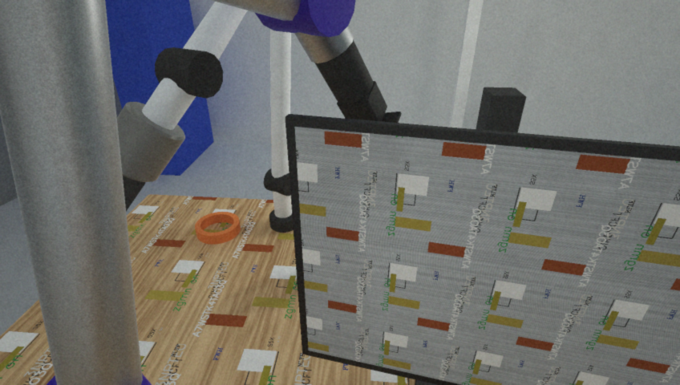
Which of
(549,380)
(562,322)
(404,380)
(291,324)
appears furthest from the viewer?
(291,324)

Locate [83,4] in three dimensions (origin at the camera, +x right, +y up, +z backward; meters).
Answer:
(-0.151, 0.111, -0.223)

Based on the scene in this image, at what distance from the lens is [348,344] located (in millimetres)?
461

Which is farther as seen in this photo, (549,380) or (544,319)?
(549,380)

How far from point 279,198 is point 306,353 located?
432 mm

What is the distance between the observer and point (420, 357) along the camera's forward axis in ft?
1.446

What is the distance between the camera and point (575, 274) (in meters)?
0.339

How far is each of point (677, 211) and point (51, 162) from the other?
44.5 cm

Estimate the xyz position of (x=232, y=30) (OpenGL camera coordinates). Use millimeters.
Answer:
(-143, 214, -503)

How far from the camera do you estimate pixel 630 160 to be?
28.2 cm

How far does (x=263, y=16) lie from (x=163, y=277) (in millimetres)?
563

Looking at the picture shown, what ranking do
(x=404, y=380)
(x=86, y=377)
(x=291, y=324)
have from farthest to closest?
(x=291, y=324) > (x=404, y=380) > (x=86, y=377)

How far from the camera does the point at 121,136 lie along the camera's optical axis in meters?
0.434

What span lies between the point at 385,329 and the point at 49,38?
39.2 centimetres

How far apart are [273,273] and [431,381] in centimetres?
40.6

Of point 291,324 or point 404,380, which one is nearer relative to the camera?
point 404,380

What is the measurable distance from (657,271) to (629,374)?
13.0cm

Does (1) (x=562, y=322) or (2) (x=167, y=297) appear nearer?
(1) (x=562, y=322)

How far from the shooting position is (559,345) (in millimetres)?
382

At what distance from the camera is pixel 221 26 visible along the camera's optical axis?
484 mm

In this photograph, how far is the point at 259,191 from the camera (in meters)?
2.801

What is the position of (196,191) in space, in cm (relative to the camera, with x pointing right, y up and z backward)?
(-105.6, 0.9, -280.0)

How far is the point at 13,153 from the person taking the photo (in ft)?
0.784
